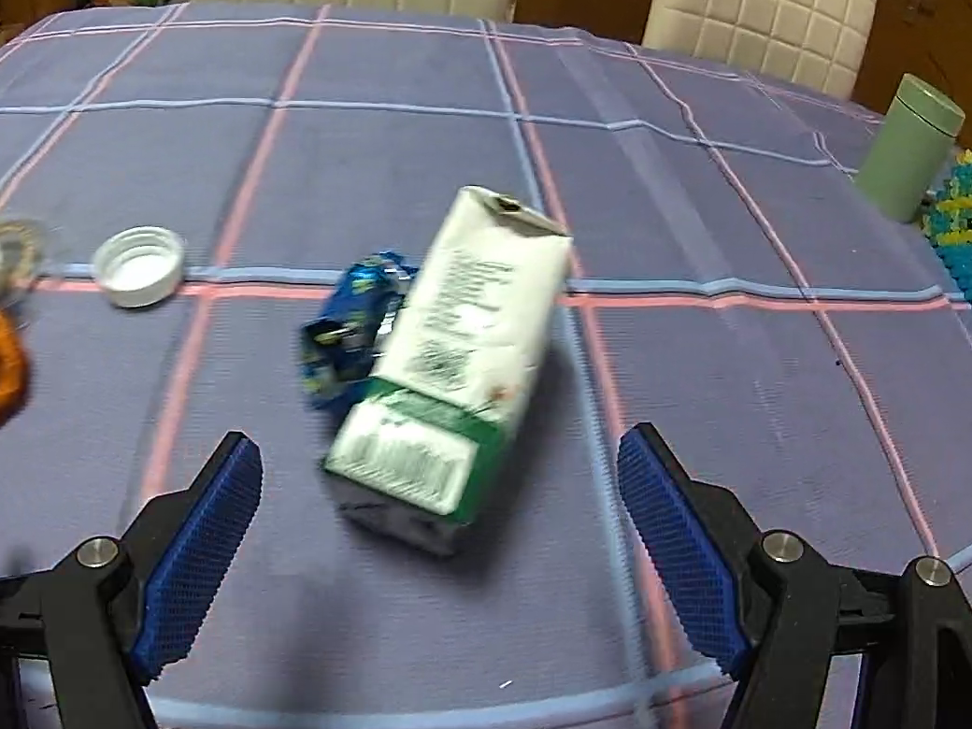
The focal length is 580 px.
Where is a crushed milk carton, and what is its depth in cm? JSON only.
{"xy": [416, 455], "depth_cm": 13.1}
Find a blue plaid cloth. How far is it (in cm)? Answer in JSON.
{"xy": [514, 700], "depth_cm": 12.6}
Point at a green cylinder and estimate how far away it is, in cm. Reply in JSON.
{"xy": [914, 143], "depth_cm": 32.3}
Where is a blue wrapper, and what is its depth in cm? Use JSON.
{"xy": [343, 341], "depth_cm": 16.3}
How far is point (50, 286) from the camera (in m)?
0.211
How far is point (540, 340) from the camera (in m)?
0.160
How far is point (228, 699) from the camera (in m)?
0.116
